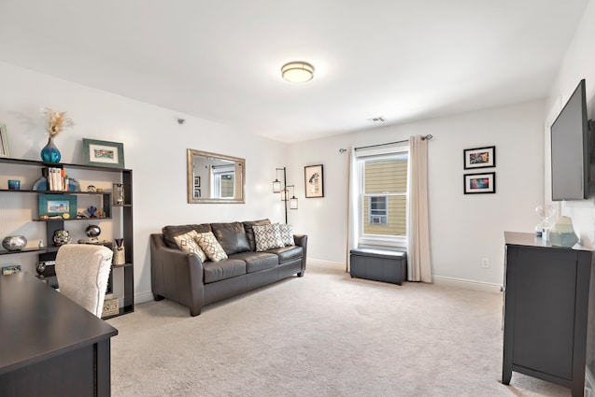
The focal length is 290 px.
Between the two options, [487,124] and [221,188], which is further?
[221,188]

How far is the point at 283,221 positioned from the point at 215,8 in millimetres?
4431

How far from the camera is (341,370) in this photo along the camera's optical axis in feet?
6.91

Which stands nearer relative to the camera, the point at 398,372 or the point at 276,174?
the point at 398,372

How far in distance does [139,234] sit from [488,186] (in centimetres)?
464

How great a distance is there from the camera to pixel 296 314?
3.17m

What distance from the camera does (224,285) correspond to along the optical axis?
345 cm

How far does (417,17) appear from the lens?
202 centimetres

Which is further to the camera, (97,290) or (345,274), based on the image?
(345,274)

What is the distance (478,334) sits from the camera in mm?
2646

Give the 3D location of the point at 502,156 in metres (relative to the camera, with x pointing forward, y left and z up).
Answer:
(3.83, -2.74, 0.56)

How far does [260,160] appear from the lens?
17.9 feet

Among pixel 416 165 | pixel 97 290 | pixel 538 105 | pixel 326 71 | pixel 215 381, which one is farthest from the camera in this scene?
pixel 416 165

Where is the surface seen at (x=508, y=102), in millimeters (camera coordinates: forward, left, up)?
(3710, -2721, 1241)

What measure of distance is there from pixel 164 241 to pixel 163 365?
1.86 metres

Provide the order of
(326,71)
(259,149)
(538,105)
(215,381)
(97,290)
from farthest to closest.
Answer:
(259,149) > (538,105) > (326,71) > (215,381) > (97,290)

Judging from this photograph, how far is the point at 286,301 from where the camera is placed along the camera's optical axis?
3.59 meters

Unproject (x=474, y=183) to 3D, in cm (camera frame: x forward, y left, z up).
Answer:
(404, -249, 21)

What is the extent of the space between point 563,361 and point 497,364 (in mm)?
465

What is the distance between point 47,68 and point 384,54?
10.4 feet

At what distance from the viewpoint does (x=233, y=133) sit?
4927 mm

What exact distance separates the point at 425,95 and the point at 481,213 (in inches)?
72.7

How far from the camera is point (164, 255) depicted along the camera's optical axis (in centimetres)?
344
